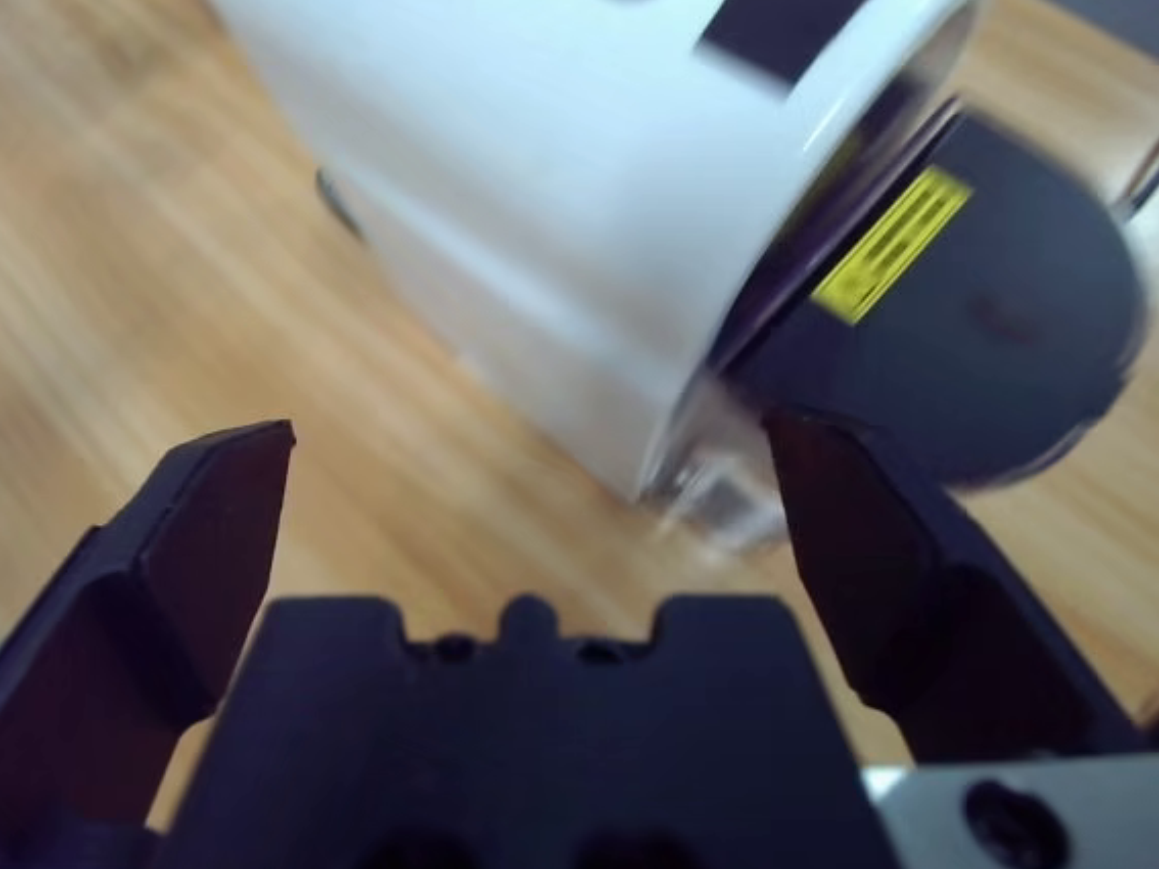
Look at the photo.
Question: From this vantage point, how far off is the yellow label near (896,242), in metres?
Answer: 0.145 metres

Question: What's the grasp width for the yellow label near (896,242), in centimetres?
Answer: 1.3 centimetres

